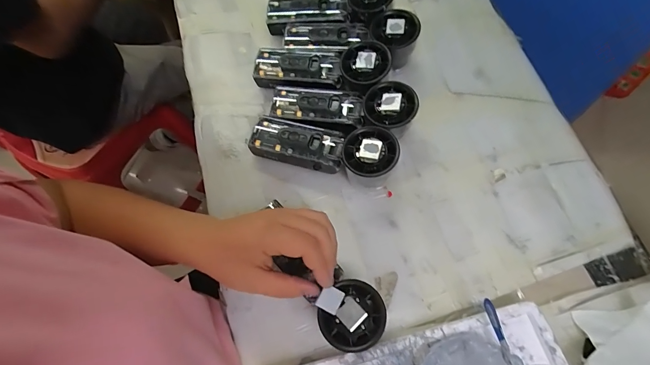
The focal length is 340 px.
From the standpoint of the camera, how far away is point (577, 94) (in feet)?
3.00

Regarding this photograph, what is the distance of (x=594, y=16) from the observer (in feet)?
2.55

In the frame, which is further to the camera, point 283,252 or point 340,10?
point 340,10

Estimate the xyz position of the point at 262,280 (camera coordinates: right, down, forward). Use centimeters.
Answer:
(-5.2, 8.2, 28.7)

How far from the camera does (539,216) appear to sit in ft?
1.24

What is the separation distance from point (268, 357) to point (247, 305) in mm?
54

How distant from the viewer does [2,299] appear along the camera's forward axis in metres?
0.18

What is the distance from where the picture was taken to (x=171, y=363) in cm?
23.4

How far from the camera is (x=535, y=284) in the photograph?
0.35 metres

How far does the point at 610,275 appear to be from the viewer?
0.36 m

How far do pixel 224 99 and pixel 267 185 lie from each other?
0.13 meters

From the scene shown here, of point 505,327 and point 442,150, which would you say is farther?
point 442,150

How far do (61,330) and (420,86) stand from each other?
0.42 metres

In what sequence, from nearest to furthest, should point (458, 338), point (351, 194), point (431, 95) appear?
point (458, 338) → point (351, 194) → point (431, 95)

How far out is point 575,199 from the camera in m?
0.38

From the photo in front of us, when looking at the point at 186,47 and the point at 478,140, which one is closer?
the point at 478,140

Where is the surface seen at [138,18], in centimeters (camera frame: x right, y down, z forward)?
(-57.9, -51.1, 106.2)

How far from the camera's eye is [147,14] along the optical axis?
1.06 m

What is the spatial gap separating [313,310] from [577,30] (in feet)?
2.97

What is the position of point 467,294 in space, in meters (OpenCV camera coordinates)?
(0.147, 0.116, 0.353)

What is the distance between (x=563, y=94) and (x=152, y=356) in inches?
42.57

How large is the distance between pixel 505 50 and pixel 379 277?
351mm

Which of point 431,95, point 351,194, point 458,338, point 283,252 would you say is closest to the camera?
point 283,252
